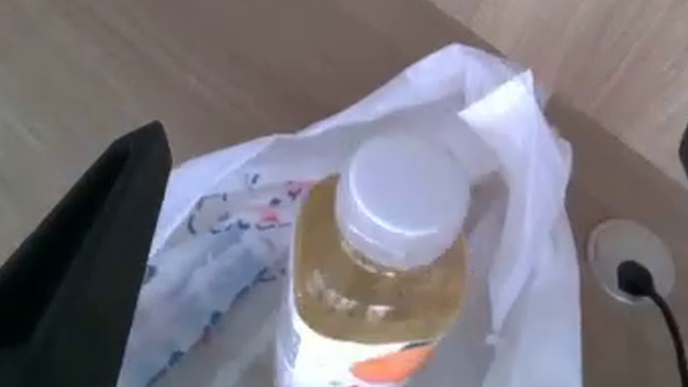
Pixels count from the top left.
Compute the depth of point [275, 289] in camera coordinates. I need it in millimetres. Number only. 353
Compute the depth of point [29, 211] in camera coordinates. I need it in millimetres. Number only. 324
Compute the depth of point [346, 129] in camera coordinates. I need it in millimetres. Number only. 261
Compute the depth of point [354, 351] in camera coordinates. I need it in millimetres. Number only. 229
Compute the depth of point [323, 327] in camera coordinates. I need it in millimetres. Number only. 222
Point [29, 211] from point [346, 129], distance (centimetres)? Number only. 17.1
